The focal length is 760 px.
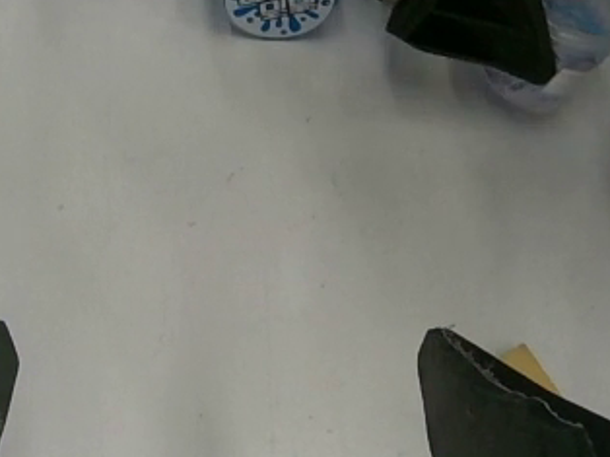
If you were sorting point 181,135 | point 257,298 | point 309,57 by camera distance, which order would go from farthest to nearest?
point 309,57
point 181,135
point 257,298

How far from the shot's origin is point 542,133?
43.6 cm

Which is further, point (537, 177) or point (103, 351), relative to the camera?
point (537, 177)

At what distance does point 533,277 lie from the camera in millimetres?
395

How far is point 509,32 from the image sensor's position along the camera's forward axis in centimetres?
35.7

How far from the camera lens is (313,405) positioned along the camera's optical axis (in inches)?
13.70

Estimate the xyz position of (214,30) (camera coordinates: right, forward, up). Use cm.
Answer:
(-5.2, 43.4, 11.2)

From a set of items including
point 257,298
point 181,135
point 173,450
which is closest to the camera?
point 173,450

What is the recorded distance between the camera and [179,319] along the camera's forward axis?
0.356 meters

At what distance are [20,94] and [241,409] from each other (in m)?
0.204

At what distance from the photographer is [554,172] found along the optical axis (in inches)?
16.76

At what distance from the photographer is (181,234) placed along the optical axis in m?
0.376

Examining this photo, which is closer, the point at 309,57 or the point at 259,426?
the point at 259,426

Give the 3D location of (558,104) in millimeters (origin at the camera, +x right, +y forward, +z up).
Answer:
(139, 433, 68)

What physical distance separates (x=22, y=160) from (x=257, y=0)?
0.149 meters

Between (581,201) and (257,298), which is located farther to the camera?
(581,201)

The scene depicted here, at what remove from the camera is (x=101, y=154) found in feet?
1.274

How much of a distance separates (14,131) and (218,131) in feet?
0.348

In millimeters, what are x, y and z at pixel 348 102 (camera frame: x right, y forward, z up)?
(23, 426, 69)

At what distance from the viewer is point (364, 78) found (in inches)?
17.10

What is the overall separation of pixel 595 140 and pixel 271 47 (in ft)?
0.619

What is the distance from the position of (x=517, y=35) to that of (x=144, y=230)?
0.197 m

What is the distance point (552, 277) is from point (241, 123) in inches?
7.07
